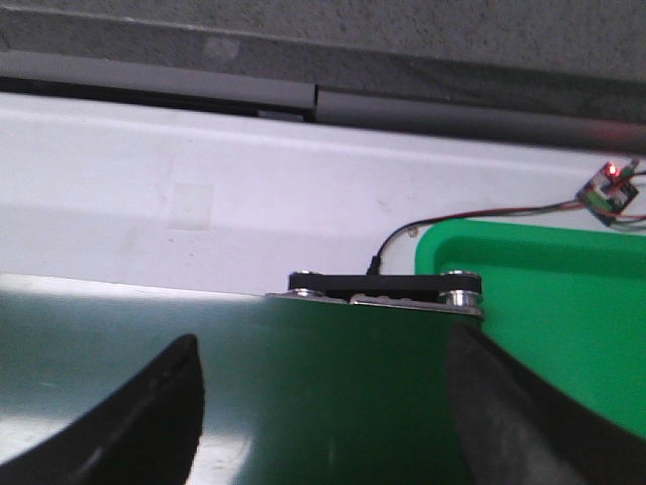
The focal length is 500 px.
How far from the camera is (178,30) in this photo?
330 mm

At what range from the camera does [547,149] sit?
42.6cm

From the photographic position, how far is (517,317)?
0.359 metres

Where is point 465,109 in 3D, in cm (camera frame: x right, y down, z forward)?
(11.7, -9.7, 40.0)

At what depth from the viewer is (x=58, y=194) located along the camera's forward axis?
0.370m

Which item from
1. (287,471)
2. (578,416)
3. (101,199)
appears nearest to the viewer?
(578,416)

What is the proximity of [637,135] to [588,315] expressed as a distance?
160 millimetres

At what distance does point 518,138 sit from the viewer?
42.4cm

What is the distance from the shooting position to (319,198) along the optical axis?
389 mm

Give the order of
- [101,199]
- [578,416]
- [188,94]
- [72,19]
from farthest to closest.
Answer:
[188,94], [101,199], [72,19], [578,416]

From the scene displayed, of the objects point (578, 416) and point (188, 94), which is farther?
point (188, 94)

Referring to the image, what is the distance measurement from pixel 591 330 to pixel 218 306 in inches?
10.50

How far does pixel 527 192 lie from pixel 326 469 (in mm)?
271

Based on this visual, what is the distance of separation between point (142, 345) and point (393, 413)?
0.450 feet

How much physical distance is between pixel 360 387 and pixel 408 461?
0.042 m

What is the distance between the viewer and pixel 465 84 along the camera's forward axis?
1.161 feet

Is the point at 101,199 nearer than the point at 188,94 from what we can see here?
Yes

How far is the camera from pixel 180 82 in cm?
39.2

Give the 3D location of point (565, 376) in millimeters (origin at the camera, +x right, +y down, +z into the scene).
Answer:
(169, 100, 346)

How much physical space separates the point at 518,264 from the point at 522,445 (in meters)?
0.315

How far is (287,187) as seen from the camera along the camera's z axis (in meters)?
0.391

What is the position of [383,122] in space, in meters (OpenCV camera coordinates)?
(0.053, -0.091, 0.421)

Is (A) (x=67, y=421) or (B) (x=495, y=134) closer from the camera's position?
(A) (x=67, y=421)
